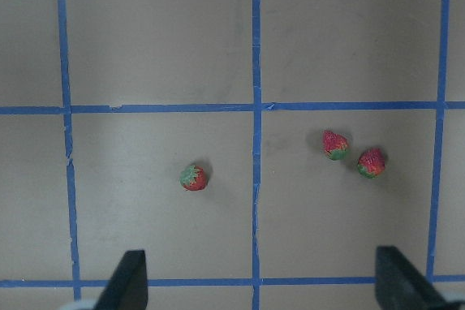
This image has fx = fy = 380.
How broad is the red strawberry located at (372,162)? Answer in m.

around 0.035 m

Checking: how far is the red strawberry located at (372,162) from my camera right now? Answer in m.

around 0.459 m

